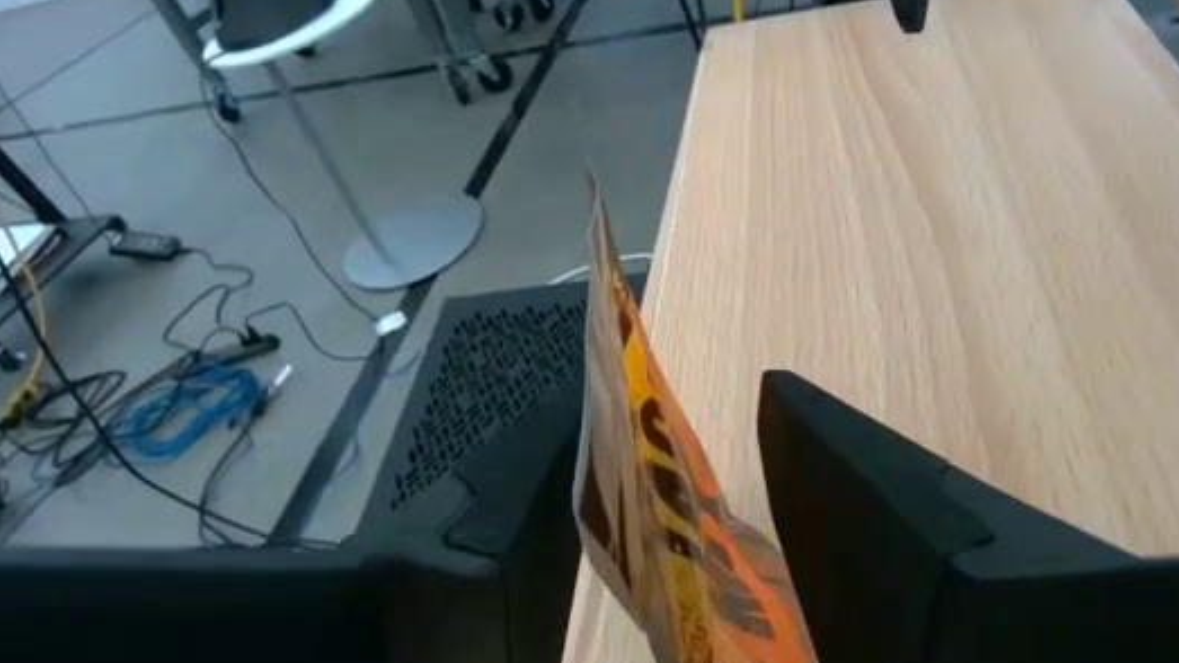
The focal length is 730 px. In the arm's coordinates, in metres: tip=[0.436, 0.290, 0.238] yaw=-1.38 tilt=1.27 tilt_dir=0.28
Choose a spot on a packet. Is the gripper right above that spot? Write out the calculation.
Packet: pixel (645, 456)
Where the gripper would land: (687, 416)
Error right in the image ≈ -0.006 m
Error up in the image ≈ -0.007 m
Image right, in the arm's axes = (cos(yaw), sin(yaw)) = (cos(-1.38), sin(-1.38)) = (0.190, -0.982)
Image up, in the arm's axes = (-sin(yaw), cos(yaw)) = (0.982, 0.190)
Move = error right × image right + error up × image up = -0.006 × (0.190, -0.982) + (-0.007) × (0.982, 0.190) = (-0.008, 0.005) m
Target = tip + move = (0.436, 0.290) + (-0.008, 0.005) = (0.428, 0.295) m
Distance to move = √((-0.008)² + 0.005²) = 0.009 m
Lined up (within 0.02 m)? 0.009 < 0.02, so yes
